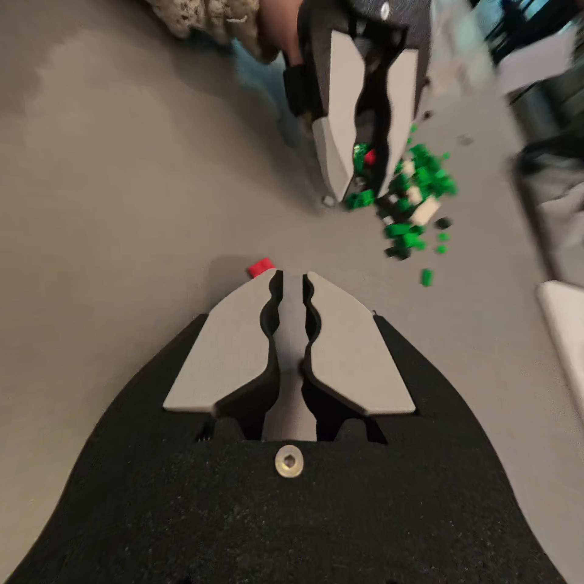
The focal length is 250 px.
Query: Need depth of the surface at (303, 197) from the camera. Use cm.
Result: 20.0 centimeters
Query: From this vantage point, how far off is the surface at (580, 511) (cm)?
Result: 20.7 centimeters
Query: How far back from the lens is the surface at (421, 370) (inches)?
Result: 2.9 inches
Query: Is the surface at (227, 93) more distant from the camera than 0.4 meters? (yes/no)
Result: no
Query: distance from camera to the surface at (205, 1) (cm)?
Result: 17.2 centimeters
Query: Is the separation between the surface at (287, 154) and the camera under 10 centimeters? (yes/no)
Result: no
